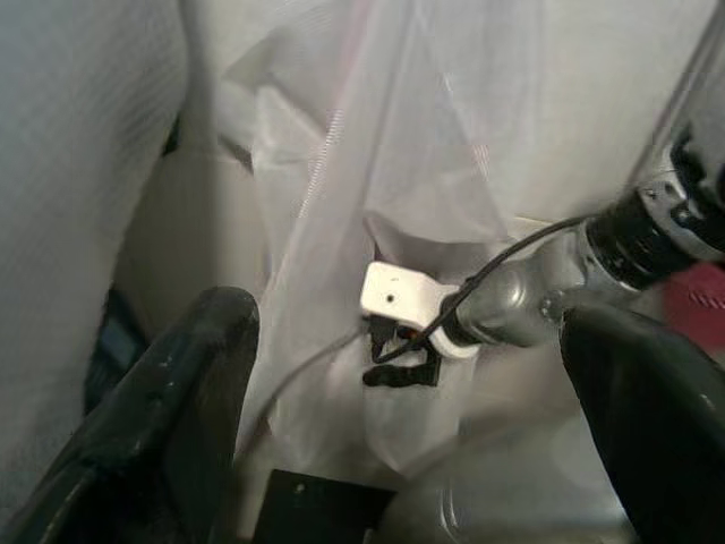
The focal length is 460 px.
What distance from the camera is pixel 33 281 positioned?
0.203 m

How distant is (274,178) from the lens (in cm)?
37.2

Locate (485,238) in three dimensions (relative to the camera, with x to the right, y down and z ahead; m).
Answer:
(0.102, -0.028, 0.396)

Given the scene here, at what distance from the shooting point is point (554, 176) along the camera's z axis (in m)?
0.409

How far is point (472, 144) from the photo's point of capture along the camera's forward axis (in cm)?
35.9

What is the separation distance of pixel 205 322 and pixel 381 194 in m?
0.303

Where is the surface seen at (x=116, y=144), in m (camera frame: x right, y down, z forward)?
(-0.133, -0.067, 0.244)

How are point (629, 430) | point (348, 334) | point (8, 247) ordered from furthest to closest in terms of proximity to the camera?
point (348, 334), point (8, 247), point (629, 430)

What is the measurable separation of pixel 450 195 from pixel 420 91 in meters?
0.093

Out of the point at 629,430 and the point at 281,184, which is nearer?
the point at 629,430

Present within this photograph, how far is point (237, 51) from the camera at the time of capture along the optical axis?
1.018 ft

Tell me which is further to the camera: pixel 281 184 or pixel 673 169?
pixel 281 184

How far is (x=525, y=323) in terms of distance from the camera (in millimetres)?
308

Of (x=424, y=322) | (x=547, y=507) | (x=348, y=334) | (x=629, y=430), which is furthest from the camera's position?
(x=348, y=334)

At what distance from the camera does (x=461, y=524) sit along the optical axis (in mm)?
328

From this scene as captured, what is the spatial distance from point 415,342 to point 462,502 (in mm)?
119

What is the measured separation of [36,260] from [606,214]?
29.3cm

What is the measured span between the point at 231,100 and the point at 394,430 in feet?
1.246

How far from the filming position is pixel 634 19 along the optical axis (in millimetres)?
340

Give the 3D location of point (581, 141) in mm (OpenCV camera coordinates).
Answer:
(185, -111, 394)

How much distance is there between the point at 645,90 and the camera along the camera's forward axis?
377mm

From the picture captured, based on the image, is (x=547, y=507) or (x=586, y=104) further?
(x=586, y=104)

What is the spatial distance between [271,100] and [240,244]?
14.8 centimetres
